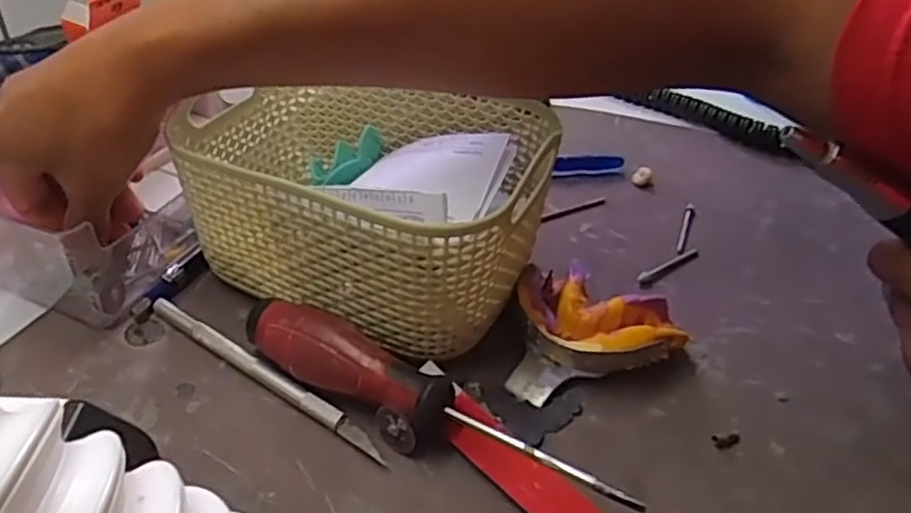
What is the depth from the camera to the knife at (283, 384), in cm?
30.6
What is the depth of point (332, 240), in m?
0.301
